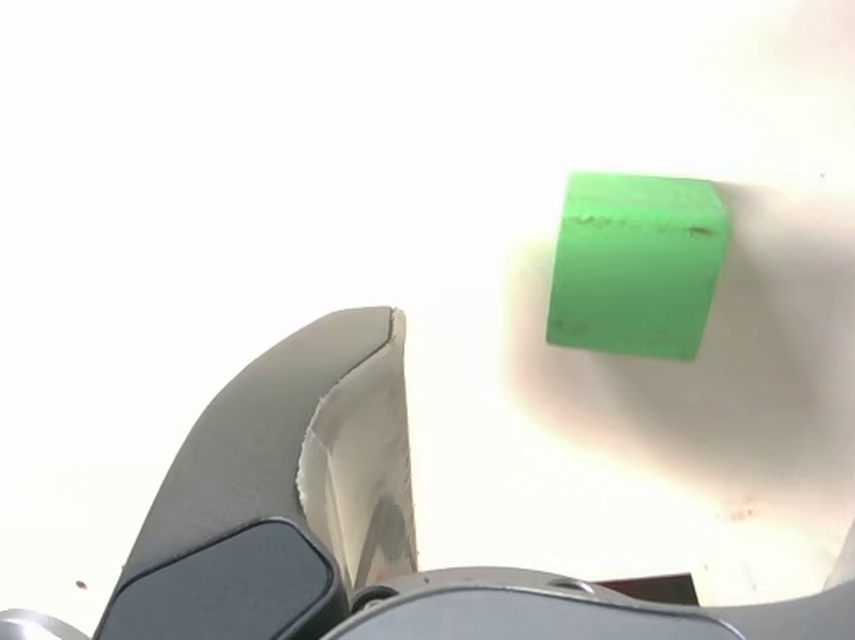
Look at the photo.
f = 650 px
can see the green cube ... true
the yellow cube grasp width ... not found
